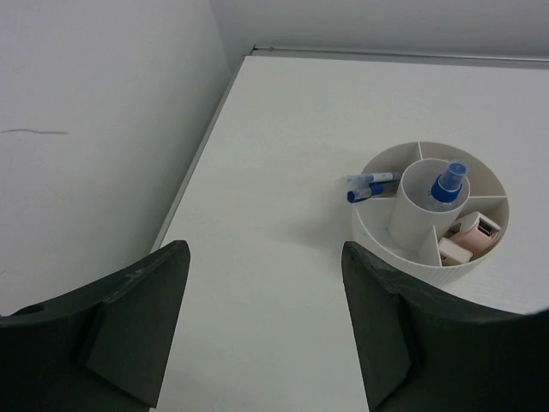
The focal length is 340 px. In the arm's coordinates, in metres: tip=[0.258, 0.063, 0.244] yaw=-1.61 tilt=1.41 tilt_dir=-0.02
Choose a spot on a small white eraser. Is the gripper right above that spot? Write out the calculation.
Small white eraser: pixel (455, 255)
Going straight down, the gripper lands at: (307, 341)
Error right in the image ≈ 0.148 m
Error up in the image ≈ 0.059 m
Image right, in the arm's axes = (cos(yaw), sin(yaw)) = (cos(-1.61), sin(-1.61)) = (-0.039, -0.999)
Image up, in the arm's axes = (-sin(yaw), cos(yaw)) = (0.999, -0.039)
Move = error right · image right + error up · image up = 0.148 · (-0.039, -0.999) + 0.059 · (0.999, -0.039) = (0.053, -0.150) m
Target = tip + move = (0.258, 0.063) + (0.053, -0.150) = (0.311, -0.087) m
Distance to move = √(0.053² + (-0.150)²) = 0.159 m
Lined up (within 0.02 m)? 0.159 ≥ 0.02, so no
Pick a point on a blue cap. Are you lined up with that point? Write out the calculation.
Blue cap: pixel (444, 190)
Going straight down, the gripper lands at: (307, 341)
Error right in the image ≈ 0.136 m
Error up in the image ≈ 0.101 m
Image right, in the arm's axes = (cos(yaw), sin(yaw)) = (cos(-1.61), sin(-1.61)) = (-0.039, -0.999)
Image up, in the arm's axes = (-sin(yaw), cos(yaw)) = (0.999, -0.039)
Move = error right · image right + error up · image up = 0.136 · (-0.039, -0.999) + 0.101 · (0.999, -0.039) = (0.096, -0.140) m
Target = tip + move = (0.258, 0.063) + (0.096, -0.140) = (0.354, -0.077) m
Distance to move = √(0.096² + (-0.140)²) = 0.170 m
Lined up (within 0.02 m)? 0.170 ≥ 0.02, so no
